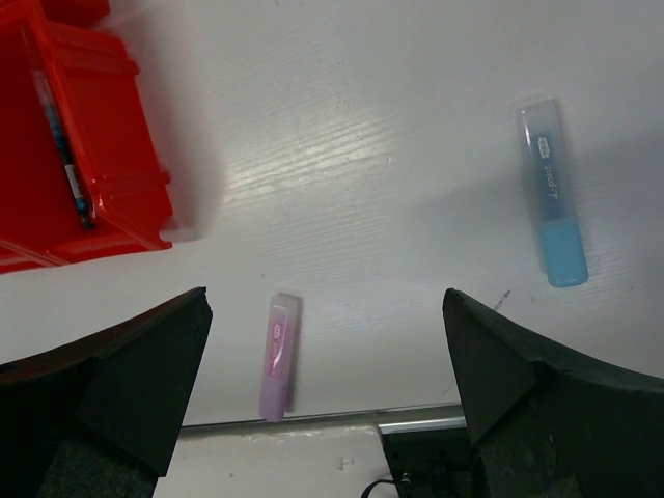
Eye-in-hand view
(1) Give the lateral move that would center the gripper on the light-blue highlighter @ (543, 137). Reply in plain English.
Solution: 13.0 cm right, roughly.
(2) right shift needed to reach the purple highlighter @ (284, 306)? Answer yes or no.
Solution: no
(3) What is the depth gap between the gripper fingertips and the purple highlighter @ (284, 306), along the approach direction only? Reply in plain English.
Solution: 9.8 cm in the pointing direction.
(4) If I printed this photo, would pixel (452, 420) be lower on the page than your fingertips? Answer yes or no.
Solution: Yes.
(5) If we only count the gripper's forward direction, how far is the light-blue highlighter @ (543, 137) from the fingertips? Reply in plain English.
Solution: 13.3 cm from the fingertips.
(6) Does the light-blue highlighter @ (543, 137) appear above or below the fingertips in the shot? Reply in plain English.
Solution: In the shot, the light-blue highlighter @ (543, 137) is above the fingertips.
